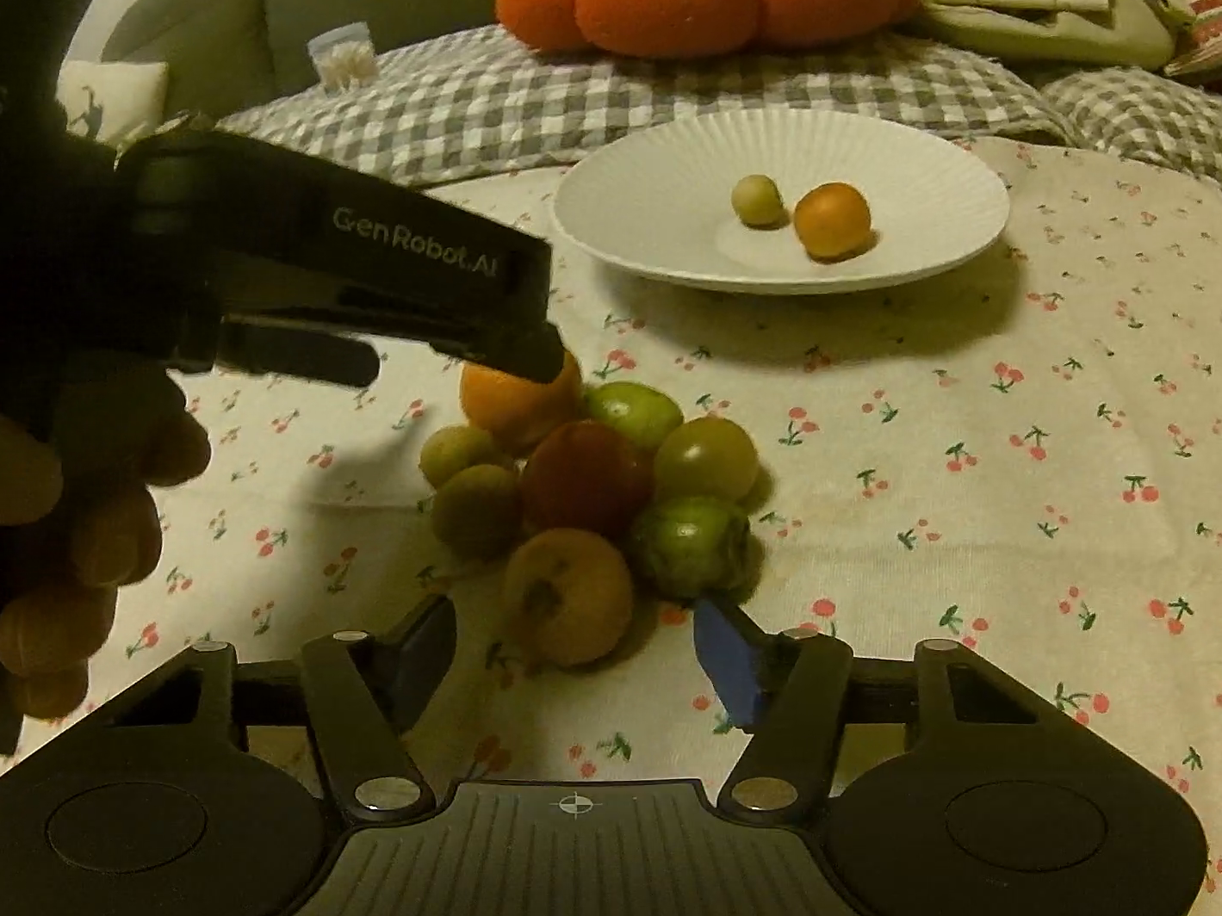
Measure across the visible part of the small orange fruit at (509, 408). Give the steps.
Actual size ≈ 4.0 cm
Edges: (464, 414), (582, 399)
Size in pixels = √((582 − 464)² + (414 − 399)²) = 119 px
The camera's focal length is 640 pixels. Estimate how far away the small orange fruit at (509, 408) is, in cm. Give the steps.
Distance = focal length × actual size ÷ size in pixels = 640 × 4.0 ÷ 119 = 21.5 cm
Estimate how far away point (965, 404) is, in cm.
19.3
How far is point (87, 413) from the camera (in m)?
0.092
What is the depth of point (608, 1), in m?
0.352
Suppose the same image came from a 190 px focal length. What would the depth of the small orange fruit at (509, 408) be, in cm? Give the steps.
Distance = focal length × actual size ÷ size in pixels = 190 × 4.0 ÷ 119 = 6.4 cm
